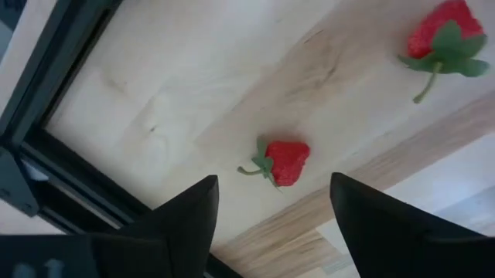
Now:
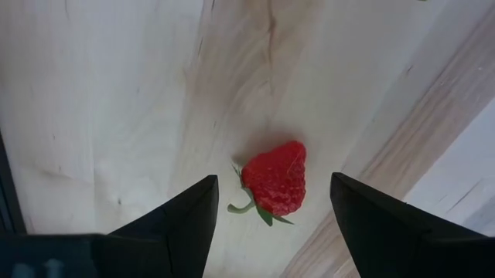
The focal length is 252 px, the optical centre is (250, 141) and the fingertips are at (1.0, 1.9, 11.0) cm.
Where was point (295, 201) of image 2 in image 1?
[292, 179]
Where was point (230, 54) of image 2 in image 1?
[299, 73]
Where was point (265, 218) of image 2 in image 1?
[272, 181]
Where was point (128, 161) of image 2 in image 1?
[183, 104]
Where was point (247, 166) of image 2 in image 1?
[274, 144]
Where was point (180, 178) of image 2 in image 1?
[214, 132]
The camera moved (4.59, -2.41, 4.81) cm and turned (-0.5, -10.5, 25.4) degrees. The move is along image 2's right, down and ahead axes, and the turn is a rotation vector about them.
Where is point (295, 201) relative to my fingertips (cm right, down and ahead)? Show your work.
Same point in image 1: (292, 179)
Lens distortion: small
With the camera's turn undone = (292, 179) rotated by (0.5, 10.5, -25.4) degrees = (353, 146)
Disparity in x = 353 - 295 = 58 px
Pixels from centre = 353 - 250 = 103 px
Depth = (focal length × move right - pixels from centre × move ahead) / disparity = (252 × 4.59 - 103 × 4.81) / 58 = (1156.68 - 495.43) / 58 = 661.25 / 58 = 11.4 cm
Right of the camera = (x - centre x) × depth / focal length = (295 - 250) × 11.4 / 252 = 2.0 cm
Down from the camera = (y - centre y) × depth / focal length = (201 - 141) × 11.4 / 252 = 2.7 cm
From the fingertips = (right, down, depth) - fingertips = (2.0, 2.7, 11.4) - (1.0, 1.9, 11.0) = (1.0, 0.8, 0.4) cm
Between the fingers? yes
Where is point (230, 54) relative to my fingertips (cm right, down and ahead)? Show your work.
Same point in image 1: (299, 73)
Lens distortion: small
With the camera's turn undone = (299, 73) rotated by (0.5, 10.5, -25.4) degrees = (311, 42)
Disparity in x = 311 - 230 = 81 px
Pixels from centre = 311 - 250 = 61 px
Depth = (focal length × move right - pixels from centre × move ahead) / disparity = (252 × 4.59 - 61 × 4.81) / 81 = (1156.68 - 293.41) / 81 = 863.27 / 81 = 10.7 cm
Right of the camera = (x - centre x) × depth / focal length = (230 - 250) × 10.7 / 252 = -0.8 cm
Down from the camera = (y - centre y) × depth / focal length = (54 - 141) × 10.7 / 252 = -3.7 cm
From the fingertips = (right, down, depth) - fingertips = (-0.8, -3.7, 10.7) - (1.0, 1.9, 11.0) = (-1.8, -5.6, -0.3) cm
Between the fingers? no
